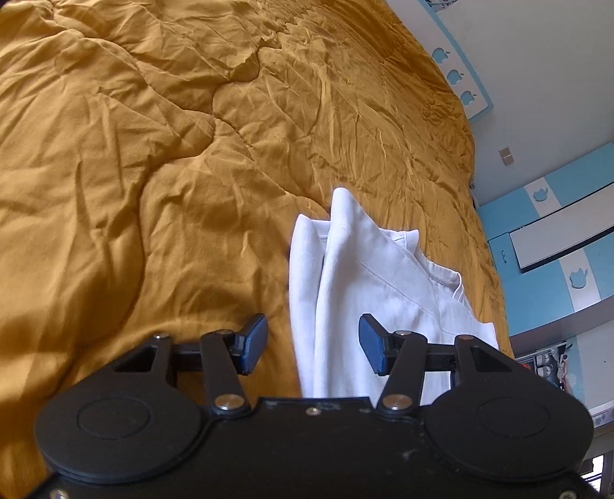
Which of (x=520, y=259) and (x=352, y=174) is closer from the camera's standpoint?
(x=352, y=174)

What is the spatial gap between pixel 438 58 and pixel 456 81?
0.620ft

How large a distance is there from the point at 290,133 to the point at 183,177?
12.9cm

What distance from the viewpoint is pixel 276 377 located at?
148mm

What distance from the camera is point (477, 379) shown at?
0.062 m

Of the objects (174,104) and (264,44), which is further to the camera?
(264,44)

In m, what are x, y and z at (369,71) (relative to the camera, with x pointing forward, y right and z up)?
(0.737, 0.160, 0.535)

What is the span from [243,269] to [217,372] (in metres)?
0.091

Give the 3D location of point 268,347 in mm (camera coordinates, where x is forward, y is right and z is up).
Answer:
(153, -27, -55)

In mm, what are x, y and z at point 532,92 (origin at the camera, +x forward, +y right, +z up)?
(1309, 1475, 1067)

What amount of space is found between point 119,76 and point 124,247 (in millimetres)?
116

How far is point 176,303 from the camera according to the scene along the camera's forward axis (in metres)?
0.118

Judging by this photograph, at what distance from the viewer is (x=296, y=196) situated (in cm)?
23.3

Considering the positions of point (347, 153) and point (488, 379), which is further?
point (347, 153)

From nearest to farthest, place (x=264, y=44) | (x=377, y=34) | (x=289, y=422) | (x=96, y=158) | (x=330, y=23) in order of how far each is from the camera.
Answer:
(x=289, y=422) < (x=96, y=158) < (x=264, y=44) < (x=330, y=23) < (x=377, y=34)

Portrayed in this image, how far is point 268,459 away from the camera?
0.146 ft

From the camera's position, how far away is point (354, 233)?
24.5cm

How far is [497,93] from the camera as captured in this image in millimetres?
1417

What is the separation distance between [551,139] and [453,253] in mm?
2030

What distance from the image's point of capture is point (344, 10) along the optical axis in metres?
0.867

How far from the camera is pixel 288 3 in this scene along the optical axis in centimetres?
47.9

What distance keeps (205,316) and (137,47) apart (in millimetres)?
198

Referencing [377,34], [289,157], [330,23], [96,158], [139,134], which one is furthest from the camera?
[377,34]
